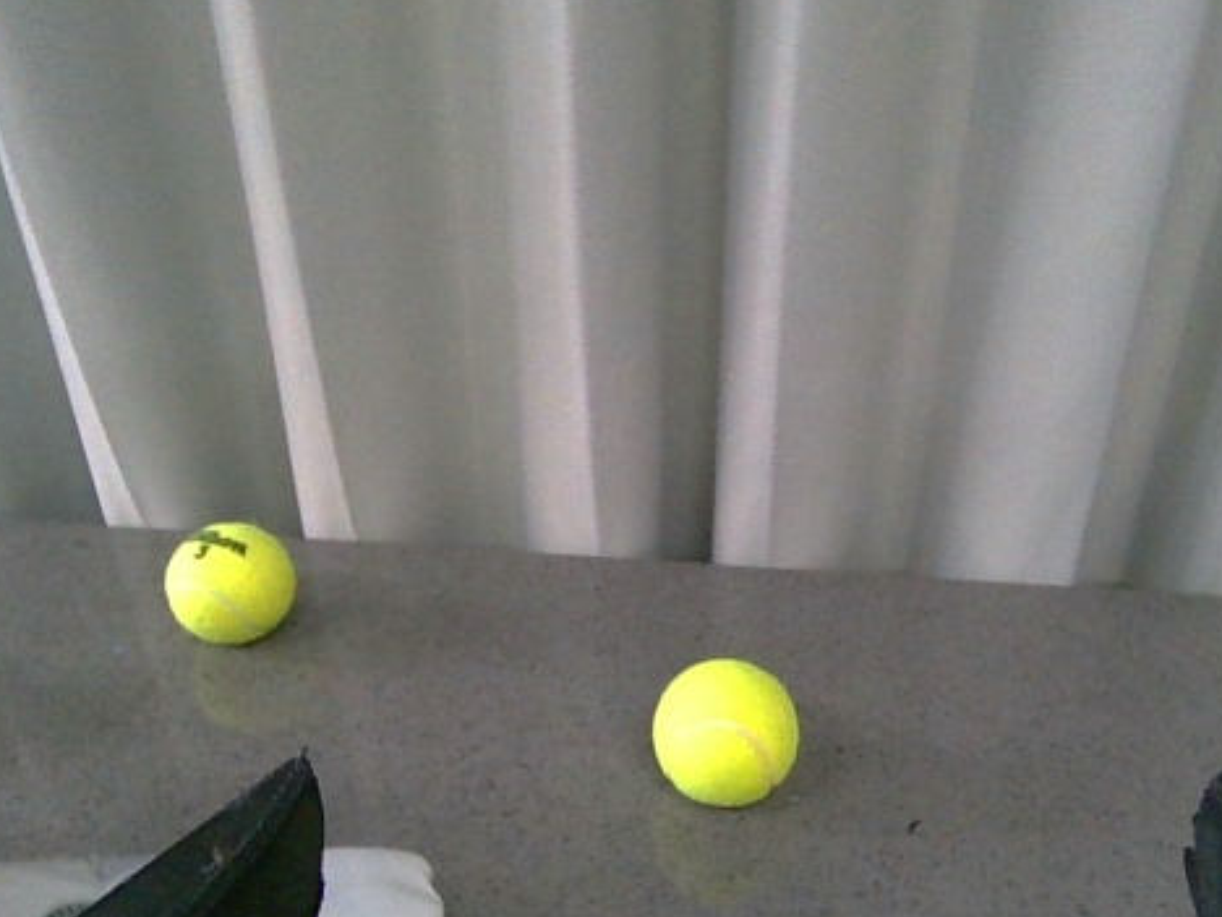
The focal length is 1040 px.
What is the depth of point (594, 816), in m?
0.48
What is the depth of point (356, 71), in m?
0.56
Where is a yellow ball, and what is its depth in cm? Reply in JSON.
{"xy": [231, 581], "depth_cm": 57.1}
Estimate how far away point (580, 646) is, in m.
0.61
